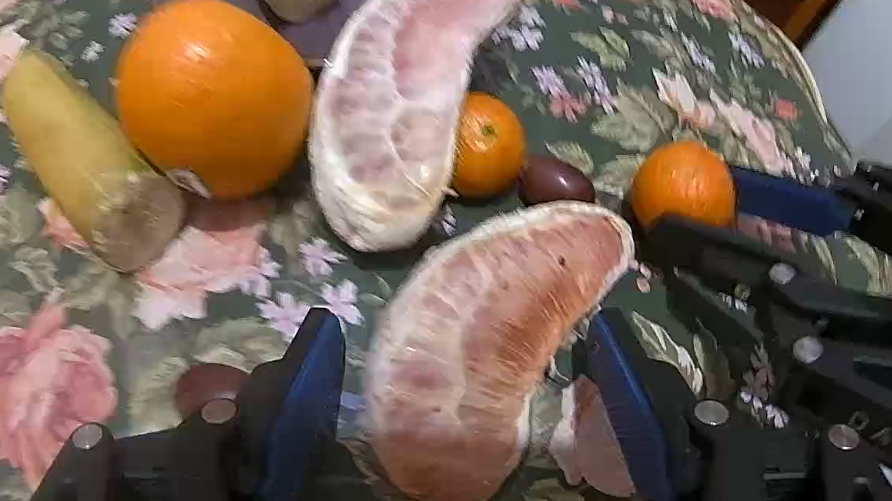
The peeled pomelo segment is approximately 1.7 inches in width.
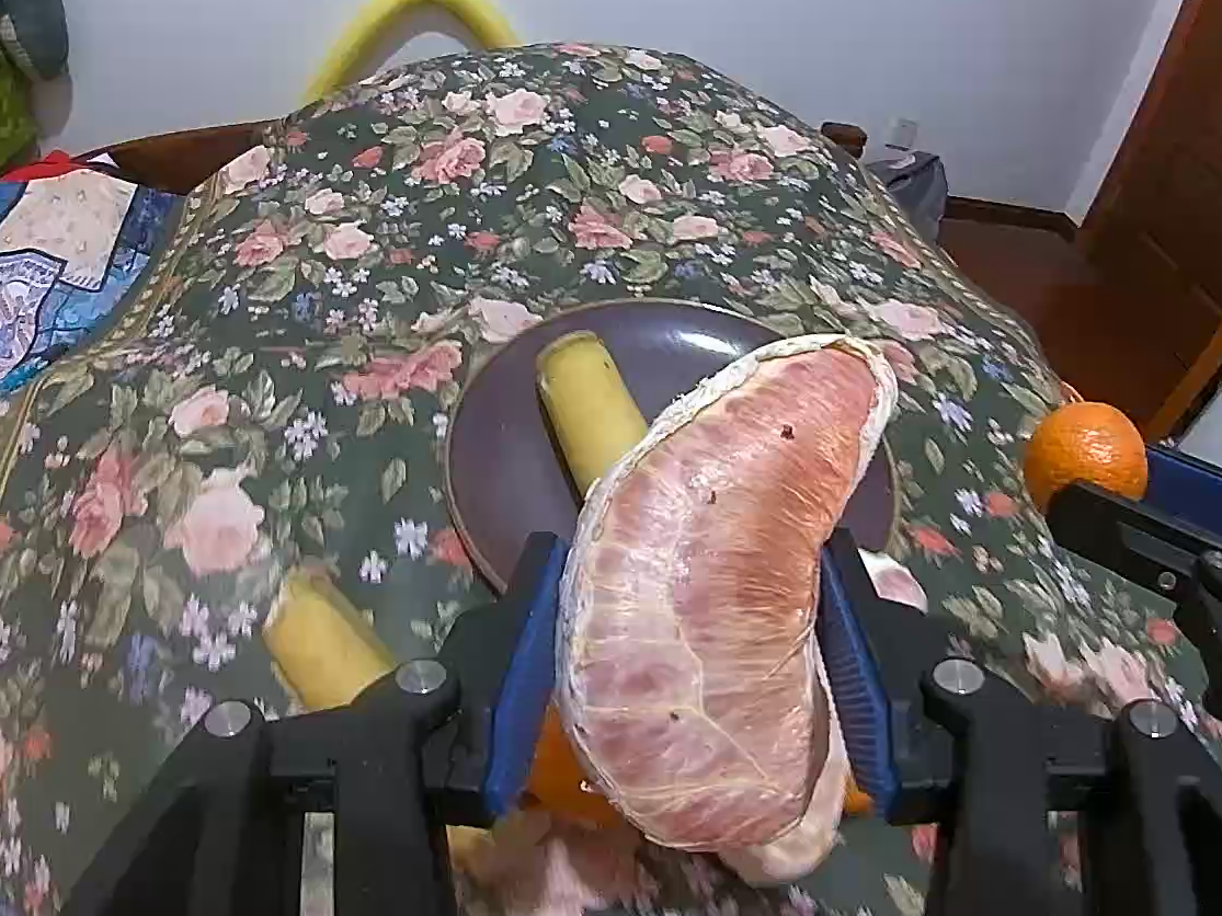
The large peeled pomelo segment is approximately 1.6 inches in width.
